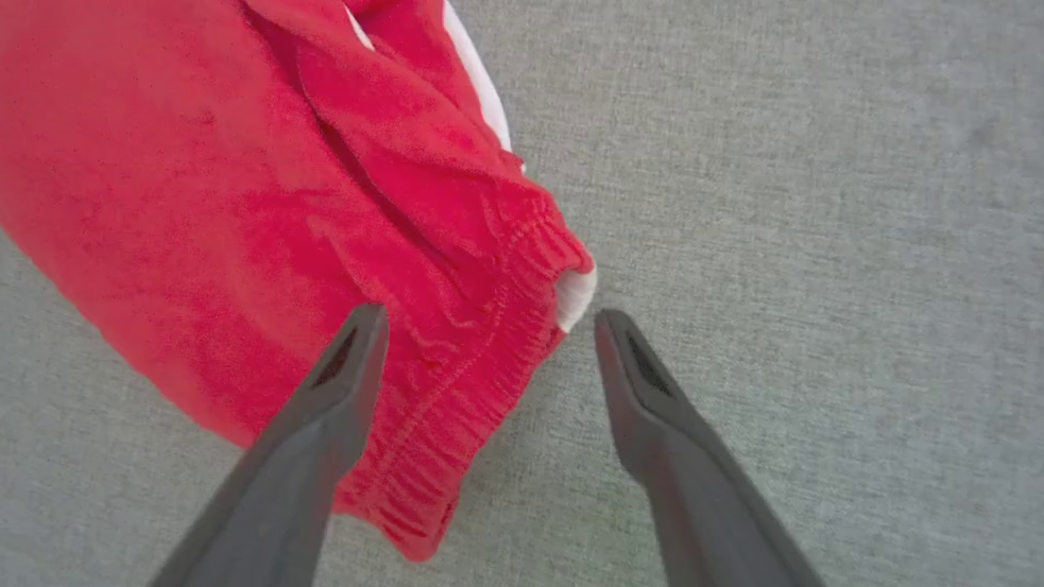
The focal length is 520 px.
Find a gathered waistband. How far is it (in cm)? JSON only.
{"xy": [472, 369], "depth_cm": 12.3}
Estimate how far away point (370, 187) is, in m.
0.140
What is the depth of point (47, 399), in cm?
17.8
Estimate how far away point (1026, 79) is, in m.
0.132
